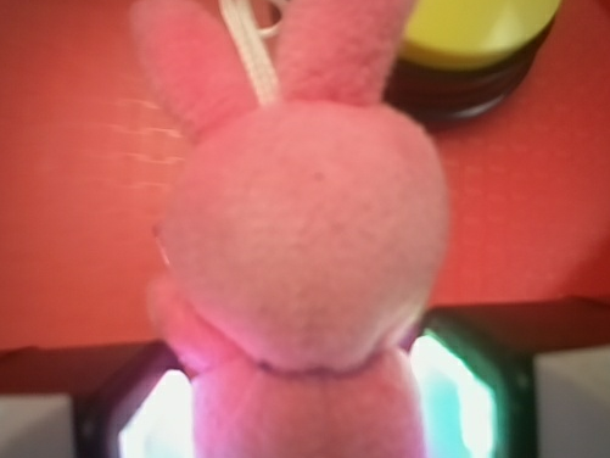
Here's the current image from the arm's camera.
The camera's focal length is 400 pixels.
(1) How much distance separates the camera from the spot at pixel 78,23, in cm? Number only.
Solution: 11.9
(2) camera to the spot at pixel 73,241 distance pls
(in cm) Number only.
Solution: 11.4
(3) Tell me if the spot at pixel 407,73 is beyond 18 centimetres from the camera.
Solution: no
(4) Please report the distance between the lens and the spot at pixel 88,62. (in cm) Number only.
Solution: 11.9
(5) Along the viewing direction, how far away is the spot at pixel 34,72, in cm? Number only.
Solution: 11.7
(6) Estimate the distance that separates the spot at pixel 407,73 and the spot at pixel 88,62. (in cm) Number only.
Solution: 9.5
(7) What's the range from the camera to the spot at pixel 440,89, in cm? Number only.
Solution: 10.7
(8) what is distance of the spot at pixel 26,68 to the camera
(in cm) Number only.
Solution: 11.6
